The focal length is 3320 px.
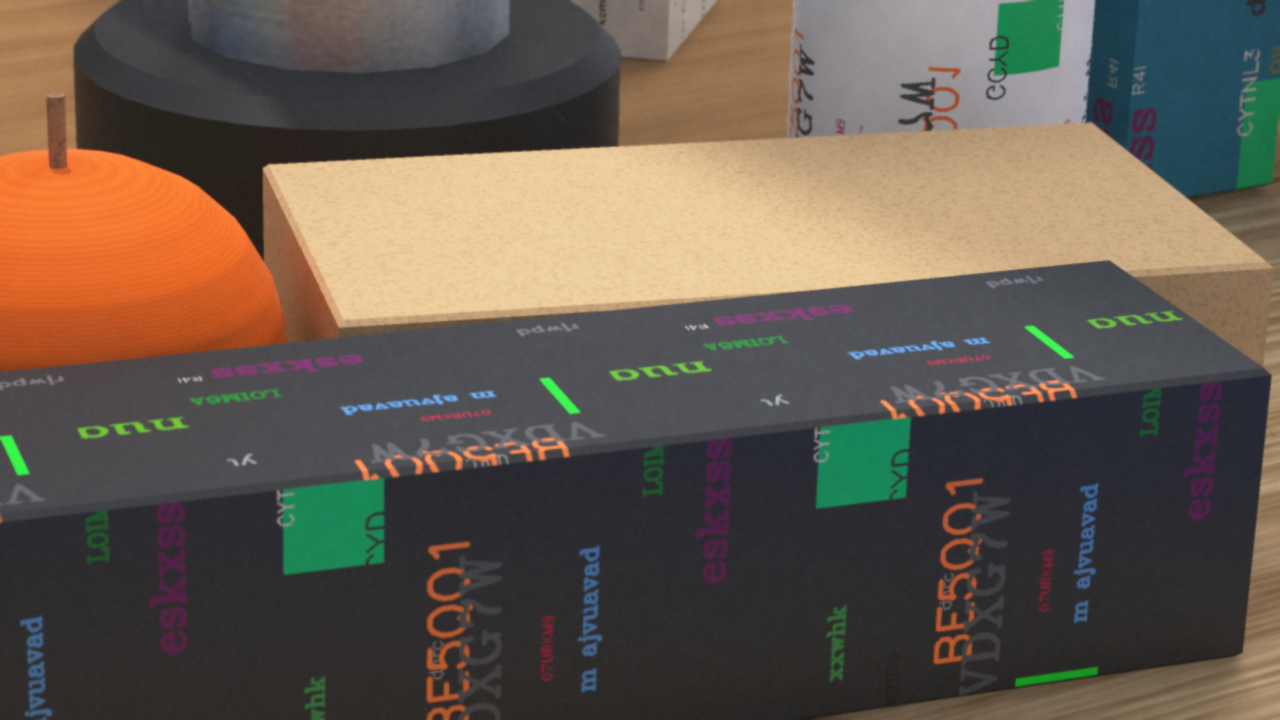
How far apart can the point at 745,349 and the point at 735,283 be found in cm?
3.3

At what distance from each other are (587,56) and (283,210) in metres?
0.11

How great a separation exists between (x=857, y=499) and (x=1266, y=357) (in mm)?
160

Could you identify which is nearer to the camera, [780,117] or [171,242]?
[171,242]

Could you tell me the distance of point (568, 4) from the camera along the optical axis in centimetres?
62.2

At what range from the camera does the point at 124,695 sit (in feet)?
1.30

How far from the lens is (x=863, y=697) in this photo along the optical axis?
0.43 metres

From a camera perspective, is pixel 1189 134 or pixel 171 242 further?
pixel 1189 134

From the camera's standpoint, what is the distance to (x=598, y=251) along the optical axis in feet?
1.58

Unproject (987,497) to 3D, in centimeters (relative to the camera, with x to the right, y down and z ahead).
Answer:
(4.5, 1.8, 43.0)

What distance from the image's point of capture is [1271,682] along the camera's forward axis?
0.45 metres

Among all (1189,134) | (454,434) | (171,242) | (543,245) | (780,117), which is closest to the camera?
(454,434)

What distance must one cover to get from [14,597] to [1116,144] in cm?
22.1

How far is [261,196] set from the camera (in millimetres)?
564

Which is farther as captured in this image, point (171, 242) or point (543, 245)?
point (543, 245)

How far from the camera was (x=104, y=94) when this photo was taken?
1.894ft

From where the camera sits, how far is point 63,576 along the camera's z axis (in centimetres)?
38.9

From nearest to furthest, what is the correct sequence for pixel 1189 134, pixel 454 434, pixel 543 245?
pixel 454 434 → pixel 543 245 → pixel 1189 134

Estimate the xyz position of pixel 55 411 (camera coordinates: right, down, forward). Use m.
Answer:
(-0.073, 0.006, 0.413)

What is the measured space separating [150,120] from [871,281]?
0.15 meters

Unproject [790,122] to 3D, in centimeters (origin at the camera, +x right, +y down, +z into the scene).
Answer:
(2.7, -4.2, 59.3)

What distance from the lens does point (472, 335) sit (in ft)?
1.45

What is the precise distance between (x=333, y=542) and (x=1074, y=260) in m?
0.14
